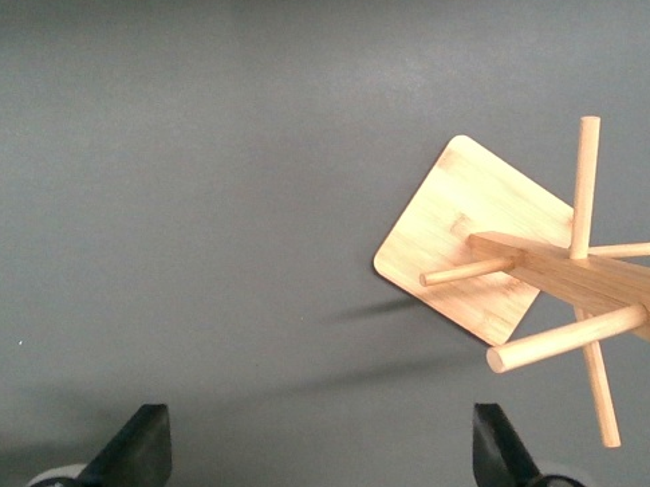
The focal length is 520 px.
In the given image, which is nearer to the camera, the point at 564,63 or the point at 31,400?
the point at 564,63

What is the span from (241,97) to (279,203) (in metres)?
0.110

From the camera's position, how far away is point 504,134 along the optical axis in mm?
513

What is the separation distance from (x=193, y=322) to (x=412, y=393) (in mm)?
236

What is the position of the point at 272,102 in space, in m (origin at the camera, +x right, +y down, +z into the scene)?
(-0.051, -0.139, 0.513)

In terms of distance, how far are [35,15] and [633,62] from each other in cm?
59.3

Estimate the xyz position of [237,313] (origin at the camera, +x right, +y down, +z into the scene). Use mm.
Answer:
(-88, 71, 531)

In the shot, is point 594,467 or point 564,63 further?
point 594,467

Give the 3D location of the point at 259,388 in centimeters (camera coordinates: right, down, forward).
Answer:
(-6.7, 14.9, 53.8)

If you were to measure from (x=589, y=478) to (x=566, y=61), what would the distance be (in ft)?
1.434

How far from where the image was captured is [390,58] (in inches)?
20.00

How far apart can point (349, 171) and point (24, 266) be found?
33.9cm

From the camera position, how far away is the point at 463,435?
21.27 inches

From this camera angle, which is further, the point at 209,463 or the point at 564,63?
the point at 209,463

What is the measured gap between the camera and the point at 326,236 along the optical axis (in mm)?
524

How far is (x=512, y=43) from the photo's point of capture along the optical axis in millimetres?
505

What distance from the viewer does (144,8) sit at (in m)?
0.507

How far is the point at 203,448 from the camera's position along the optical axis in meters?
0.544

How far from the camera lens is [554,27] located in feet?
1.652

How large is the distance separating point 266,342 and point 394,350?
0.132 meters

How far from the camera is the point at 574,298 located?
29.1 centimetres
